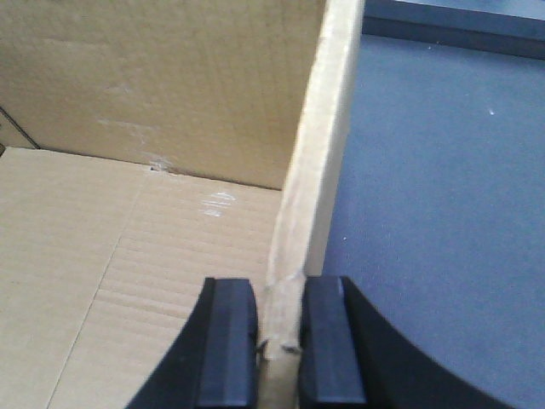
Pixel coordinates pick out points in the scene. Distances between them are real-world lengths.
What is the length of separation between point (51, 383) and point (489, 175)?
0.598 metres

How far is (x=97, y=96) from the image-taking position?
294 mm

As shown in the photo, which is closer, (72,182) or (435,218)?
(72,182)

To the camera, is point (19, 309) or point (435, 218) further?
point (435, 218)

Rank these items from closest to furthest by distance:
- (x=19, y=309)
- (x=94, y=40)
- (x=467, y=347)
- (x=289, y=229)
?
1. (x=289, y=229)
2. (x=94, y=40)
3. (x=19, y=309)
4. (x=467, y=347)

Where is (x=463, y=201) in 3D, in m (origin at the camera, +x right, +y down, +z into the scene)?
(0.270, 0.014, 0.594)

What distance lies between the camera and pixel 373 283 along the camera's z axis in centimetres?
51.9

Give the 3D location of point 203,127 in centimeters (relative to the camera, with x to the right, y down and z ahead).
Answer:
(-4.8, -4.5, 29.4)

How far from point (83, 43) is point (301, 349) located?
230mm

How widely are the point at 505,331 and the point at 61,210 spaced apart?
47.8 centimetres

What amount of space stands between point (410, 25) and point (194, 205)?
2.082 feet

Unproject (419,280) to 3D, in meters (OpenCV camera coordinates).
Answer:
(0.182, 0.110, 0.520)

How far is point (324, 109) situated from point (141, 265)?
246mm

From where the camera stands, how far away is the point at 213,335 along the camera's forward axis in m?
0.085

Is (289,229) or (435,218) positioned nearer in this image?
(289,229)

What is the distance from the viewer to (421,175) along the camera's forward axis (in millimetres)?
623

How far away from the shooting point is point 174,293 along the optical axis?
0.987 feet

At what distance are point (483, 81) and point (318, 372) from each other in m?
0.799

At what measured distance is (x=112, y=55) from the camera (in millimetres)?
250

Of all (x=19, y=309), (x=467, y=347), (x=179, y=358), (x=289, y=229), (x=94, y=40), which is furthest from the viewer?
(x=467, y=347)

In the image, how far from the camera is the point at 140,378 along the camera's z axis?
27.2 cm

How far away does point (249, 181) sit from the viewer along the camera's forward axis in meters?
0.340

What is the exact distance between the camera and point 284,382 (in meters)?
0.089
